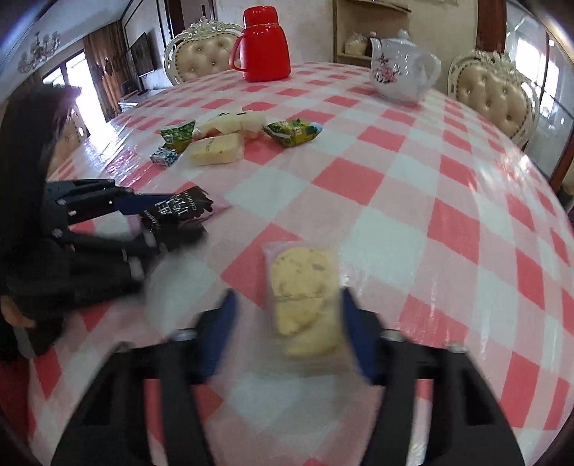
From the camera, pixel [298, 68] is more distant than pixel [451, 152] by 363 millimeters.
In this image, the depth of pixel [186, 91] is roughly 531 millimeters.
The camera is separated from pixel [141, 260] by 103 millimeters.
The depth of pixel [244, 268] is 145 millimeters.
